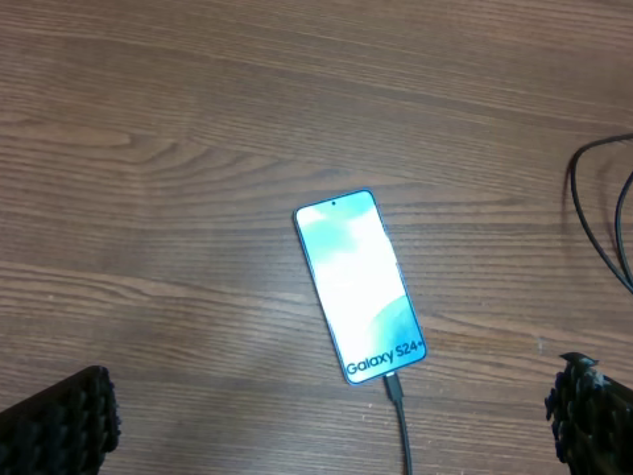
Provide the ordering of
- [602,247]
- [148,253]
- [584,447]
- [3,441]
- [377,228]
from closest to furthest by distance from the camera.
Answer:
[3,441]
[584,447]
[148,253]
[377,228]
[602,247]

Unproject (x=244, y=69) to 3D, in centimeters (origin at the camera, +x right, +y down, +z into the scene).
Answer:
(-6.7, -15.8, 40.2)

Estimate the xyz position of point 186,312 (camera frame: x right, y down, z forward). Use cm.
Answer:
(-10.7, 6.1, 35.3)

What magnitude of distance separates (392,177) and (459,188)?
68mm

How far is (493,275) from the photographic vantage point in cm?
40.0

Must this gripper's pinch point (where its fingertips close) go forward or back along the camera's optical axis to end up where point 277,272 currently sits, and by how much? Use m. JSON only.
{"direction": "forward", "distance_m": 0.275}

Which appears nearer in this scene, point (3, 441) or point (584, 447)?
point (3, 441)

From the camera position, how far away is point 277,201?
1.255ft

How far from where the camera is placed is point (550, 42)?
18.19 inches

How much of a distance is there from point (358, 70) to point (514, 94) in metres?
0.168

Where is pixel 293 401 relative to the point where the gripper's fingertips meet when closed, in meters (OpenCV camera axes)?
(-0.019, 0.101, 0.257)

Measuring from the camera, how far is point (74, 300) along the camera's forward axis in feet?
1.123

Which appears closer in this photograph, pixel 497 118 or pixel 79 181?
pixel 79 181

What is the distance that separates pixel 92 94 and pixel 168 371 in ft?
0.812

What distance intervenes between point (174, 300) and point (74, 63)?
0.229 m

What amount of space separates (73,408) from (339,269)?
0.300 meters

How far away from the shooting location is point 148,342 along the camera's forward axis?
344 mm

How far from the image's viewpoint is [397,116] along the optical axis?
1.367 ft

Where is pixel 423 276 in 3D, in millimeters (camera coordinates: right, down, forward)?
(98, 35, 389)

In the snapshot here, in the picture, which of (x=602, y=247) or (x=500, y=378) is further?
(x=602, y=247)

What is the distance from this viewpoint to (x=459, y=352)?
381 millimetres

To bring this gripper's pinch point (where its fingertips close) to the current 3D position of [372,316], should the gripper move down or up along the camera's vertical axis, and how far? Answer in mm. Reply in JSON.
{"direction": "down", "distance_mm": 33}

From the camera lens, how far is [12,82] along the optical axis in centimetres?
36.8

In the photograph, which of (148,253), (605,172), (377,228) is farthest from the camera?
(605,172)

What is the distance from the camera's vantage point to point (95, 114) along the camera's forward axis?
373 mm

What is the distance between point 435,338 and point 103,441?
0.330m

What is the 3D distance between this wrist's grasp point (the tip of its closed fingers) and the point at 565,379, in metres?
0.053
